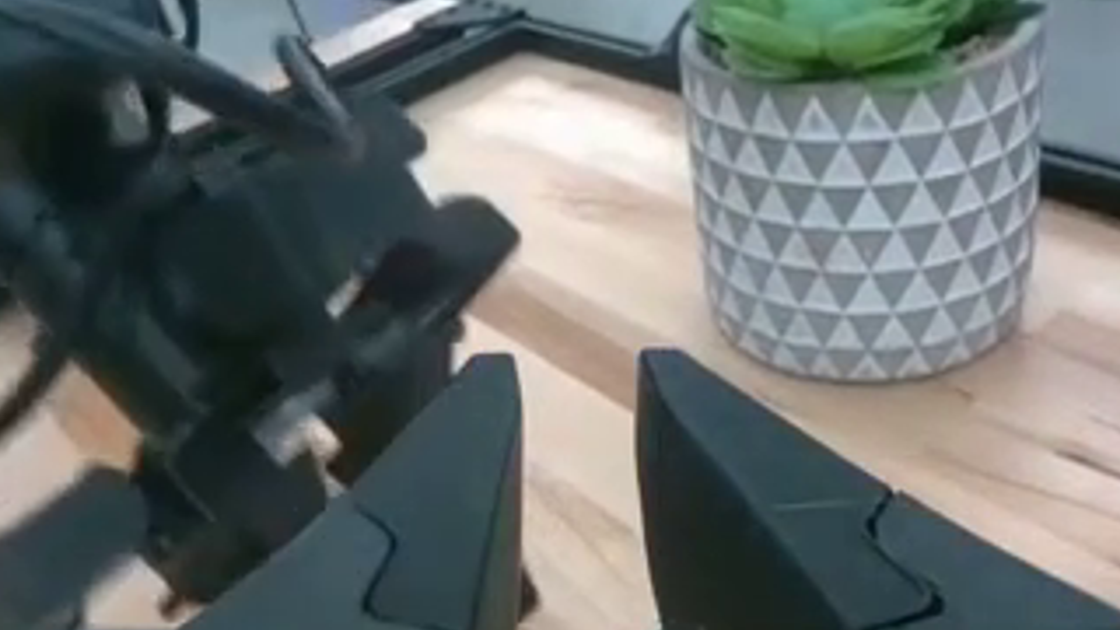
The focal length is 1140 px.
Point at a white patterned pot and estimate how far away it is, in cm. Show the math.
Location: (866, 187)
Endpoints: (699, 210), (1038, 196)
Size in the image = √((1038 - 699)² + (210 - 196)²) = 339 px
Real size ≈ 12.4 cm
Depth = focal length × real size / size in the image = 1140 × 12.4 / 339 = 41.7 cm
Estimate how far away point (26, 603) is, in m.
0.225
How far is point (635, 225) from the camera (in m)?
0.582
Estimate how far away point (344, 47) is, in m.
0.875
